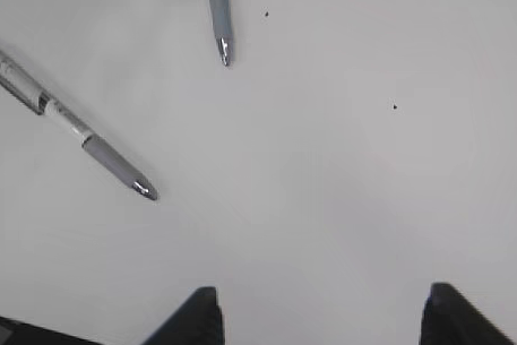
With the gripper as reference, the grey pen at (5,70) sits to the left.
The forward offset of the grey pen at (5,70) from the gripper's fingertips along the tool axis is 0.26 m.
